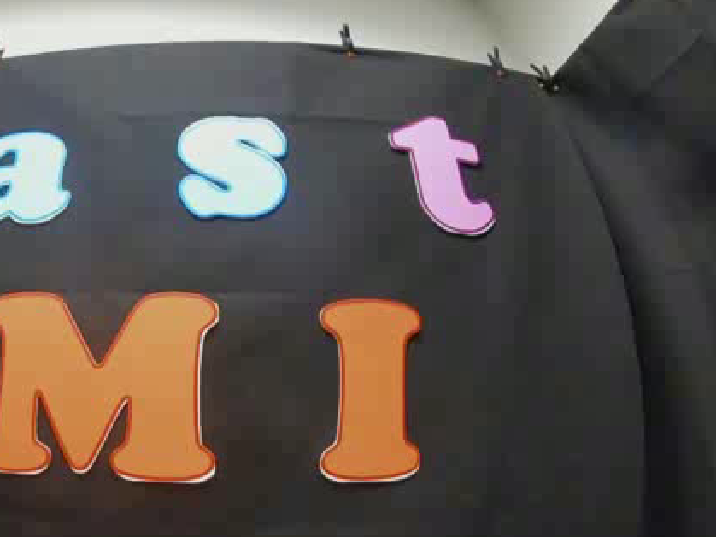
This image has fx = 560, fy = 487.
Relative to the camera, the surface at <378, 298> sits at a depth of 93.8 centimetres.
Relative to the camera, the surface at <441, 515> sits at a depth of 80.4 centimetres.
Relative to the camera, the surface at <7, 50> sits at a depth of 113.7 centimetres.
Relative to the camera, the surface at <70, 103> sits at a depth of 101.5 centimetres.
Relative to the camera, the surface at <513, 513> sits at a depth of 83.5 centimetres.
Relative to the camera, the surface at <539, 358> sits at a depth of 96.7 centimetres.
